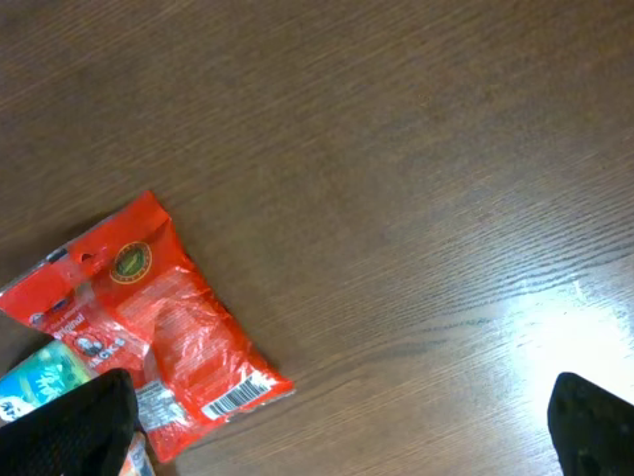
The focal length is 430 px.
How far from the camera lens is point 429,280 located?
299 mm

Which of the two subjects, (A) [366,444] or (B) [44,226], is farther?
(A) [366,444]

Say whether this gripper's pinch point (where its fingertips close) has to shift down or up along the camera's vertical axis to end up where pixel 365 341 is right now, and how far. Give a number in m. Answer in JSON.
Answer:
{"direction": "down", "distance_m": 0.041}

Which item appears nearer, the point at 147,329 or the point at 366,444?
the point at 147,329

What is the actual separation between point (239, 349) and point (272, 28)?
207 millimetres

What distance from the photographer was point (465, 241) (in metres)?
0.29

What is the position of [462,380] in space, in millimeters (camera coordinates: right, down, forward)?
(109, 106, 314)

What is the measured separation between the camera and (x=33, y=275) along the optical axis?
10.97 inches

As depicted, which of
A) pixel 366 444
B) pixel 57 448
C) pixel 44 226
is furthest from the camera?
pixel 366 444

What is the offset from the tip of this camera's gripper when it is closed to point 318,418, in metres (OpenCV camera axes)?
(-0.003, 0.101, 0.229)

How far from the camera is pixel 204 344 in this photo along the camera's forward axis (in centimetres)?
28.0

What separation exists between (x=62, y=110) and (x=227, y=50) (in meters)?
0.11

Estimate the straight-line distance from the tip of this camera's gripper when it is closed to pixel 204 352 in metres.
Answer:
0.20

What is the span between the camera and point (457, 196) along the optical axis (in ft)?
0.94

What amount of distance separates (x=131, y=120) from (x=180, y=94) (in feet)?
0.12

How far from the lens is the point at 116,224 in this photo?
28.5 cm

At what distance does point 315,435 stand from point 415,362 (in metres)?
0.10

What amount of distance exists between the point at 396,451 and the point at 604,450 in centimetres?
28.4

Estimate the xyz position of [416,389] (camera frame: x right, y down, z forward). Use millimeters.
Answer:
(75, 113, 316)

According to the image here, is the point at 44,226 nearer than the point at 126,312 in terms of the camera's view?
No

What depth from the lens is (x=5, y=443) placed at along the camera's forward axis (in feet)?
0.21

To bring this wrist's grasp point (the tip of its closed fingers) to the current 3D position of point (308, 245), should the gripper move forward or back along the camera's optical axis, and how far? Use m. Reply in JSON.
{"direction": "forward", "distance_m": 0.201}

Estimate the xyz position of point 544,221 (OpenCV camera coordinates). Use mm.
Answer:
(159, -11, 288)

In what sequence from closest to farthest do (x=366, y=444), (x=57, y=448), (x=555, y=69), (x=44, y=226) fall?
(x=57, y=448) < (x=555, y=69) < (x=44, y=226) < (x=366, y=444)

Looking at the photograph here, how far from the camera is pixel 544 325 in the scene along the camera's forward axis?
304 millimetres

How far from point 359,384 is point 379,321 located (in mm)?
51

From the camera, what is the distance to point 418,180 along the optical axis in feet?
0.94
